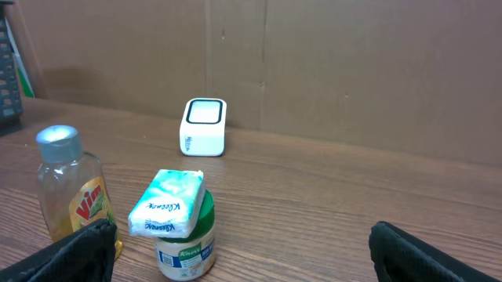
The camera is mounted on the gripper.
To bring the jar located at x=185, y=254 and the gripper together by moving only the jar located at x=185, y=254, which way should it go in the camera view: right or left?
Answer: right
To drag the Kleenex pack located at x=165, y=214 away from the bottle located at x=74, y=198, should I pull it leftward in the picture?
Answer: no
If a tool sweeps the bottle located at x=74, y=198 rightward in the camera image, does the bottle located at x=74, y=198 get closer to the Kleenex pack located at x=165, y=214?
Answer: yes
Scanning the gripper right-to-left across the camera view, does it line up with the jar located at x=185, y=254 after or before crossing where it is now?
Answer: after
